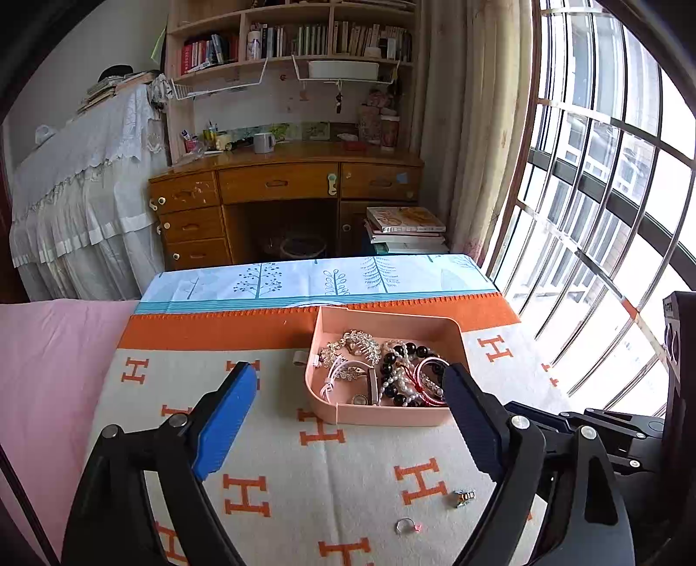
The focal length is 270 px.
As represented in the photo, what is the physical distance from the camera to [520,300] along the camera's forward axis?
847 millimetres

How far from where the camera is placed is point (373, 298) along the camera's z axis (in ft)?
1.376

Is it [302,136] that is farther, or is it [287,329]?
[302,136]

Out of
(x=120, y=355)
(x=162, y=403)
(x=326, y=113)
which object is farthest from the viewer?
(x=326, y=113)

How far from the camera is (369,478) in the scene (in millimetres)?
215

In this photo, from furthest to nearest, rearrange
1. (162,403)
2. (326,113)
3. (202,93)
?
(326,113), (202,93), (162,403)

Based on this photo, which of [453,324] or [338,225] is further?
[338,225]

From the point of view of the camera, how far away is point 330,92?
3.761 feet

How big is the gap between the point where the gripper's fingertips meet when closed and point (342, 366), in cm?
16.9

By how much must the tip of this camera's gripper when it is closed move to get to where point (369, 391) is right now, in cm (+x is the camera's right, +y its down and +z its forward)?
(2.5, 6.9, 14.5)

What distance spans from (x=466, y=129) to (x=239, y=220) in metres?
1.039

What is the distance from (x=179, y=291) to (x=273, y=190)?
707mm

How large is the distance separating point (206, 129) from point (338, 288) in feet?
4.524

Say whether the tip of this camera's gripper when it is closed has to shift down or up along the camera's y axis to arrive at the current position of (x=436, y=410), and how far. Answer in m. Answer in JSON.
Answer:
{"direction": "down", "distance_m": 0.076}

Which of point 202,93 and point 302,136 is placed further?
point 302,136

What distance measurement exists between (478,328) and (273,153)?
1043 millimetres

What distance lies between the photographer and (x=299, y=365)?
316 mm

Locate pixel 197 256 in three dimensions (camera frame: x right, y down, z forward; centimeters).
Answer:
(-71.0, -18.2, 112.7)

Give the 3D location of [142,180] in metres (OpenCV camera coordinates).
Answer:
(-0.942, -0.527, 0.888)

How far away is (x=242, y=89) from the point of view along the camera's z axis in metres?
1.012

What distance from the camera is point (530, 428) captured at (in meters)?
0.062

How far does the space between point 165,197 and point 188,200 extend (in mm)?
113

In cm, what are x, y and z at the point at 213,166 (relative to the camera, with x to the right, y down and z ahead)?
(-52.8, -51.0, 88.2)

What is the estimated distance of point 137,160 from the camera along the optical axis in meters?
0.828

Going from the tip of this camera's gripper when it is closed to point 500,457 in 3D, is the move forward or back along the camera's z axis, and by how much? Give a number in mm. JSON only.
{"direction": "back", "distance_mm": 71}

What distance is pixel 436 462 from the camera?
0.740 ft

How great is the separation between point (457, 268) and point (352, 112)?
1212 mm
